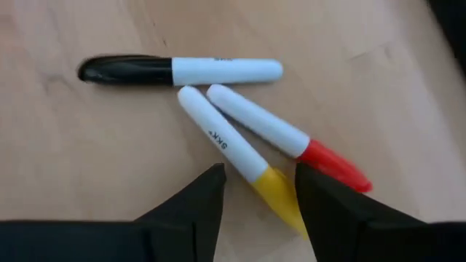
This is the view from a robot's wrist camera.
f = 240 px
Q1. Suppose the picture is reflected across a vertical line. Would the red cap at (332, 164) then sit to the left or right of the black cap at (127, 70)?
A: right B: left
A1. B

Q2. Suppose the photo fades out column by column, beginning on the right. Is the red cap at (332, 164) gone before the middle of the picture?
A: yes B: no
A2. A

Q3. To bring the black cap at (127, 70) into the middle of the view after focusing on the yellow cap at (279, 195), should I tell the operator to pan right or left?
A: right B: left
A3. B

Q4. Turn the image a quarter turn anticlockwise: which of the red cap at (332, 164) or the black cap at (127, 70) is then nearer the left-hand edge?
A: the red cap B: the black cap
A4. B

